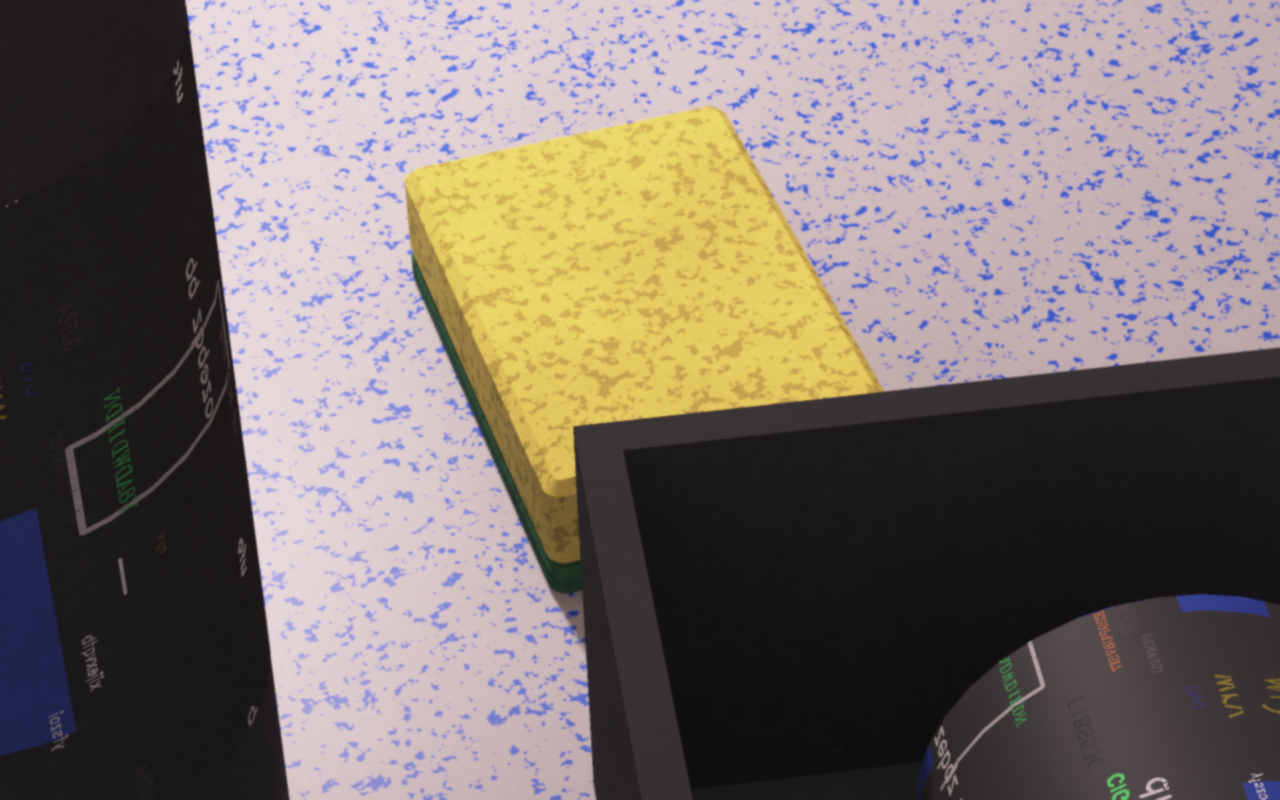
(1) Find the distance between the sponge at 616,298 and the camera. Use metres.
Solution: 0.665 metres.
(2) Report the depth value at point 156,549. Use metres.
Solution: 0.524 metres.
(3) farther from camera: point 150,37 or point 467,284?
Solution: Point 467,284.
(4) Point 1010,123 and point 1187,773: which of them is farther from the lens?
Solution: Point 1010,123.
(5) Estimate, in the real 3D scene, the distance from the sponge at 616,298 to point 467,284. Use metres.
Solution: 0.026 metres.
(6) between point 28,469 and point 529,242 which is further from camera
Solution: Point 529,242.
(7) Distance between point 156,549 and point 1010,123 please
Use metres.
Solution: 0.267 metres.
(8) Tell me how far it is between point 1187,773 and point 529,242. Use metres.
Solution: 0.207 metres.
